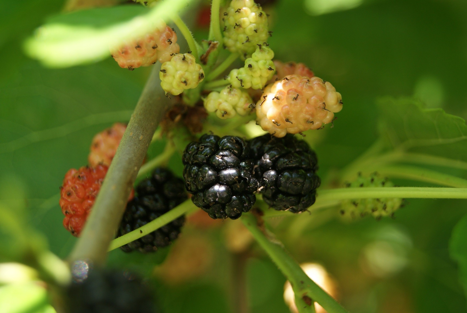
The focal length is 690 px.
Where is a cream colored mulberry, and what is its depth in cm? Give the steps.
Location: (297, 105)
Edges: (256, 114), (340, 95)
Size in the image = √((340 − 256)² + (114 − 95)²) = 86 px
Physical size ≈ 1.5 cm
Depth = focal length × physical size ÷ size in the image = 690 × 1.5 ÷ 86 = 12.0 cm
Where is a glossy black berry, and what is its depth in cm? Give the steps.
Location: (220, 175)
Edges: (204, 134), (236, 217)
Size in the image = √((236 − 204)² + (217 − 134)²) = 89 px
Physical size ≈ 1.6 cm
Depth = focal length × physical size ÷ size in the image = 690 × 1.6 ÷ 89 = 12.4 cm
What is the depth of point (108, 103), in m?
0.17
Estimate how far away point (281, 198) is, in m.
0.12
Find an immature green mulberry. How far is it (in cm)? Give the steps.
Location: (370, 203)
Edges: (341, 205), (402, 199)
Size in the image = √((402 − 341)² + (205 − 199)²) = 61 px
Physical size ≈ 1.2 cm
Depth = focal length × physical size ÷ size in the image = 690 × 1.2 ÷ 61 = 13.6 cm
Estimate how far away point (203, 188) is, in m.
0.12
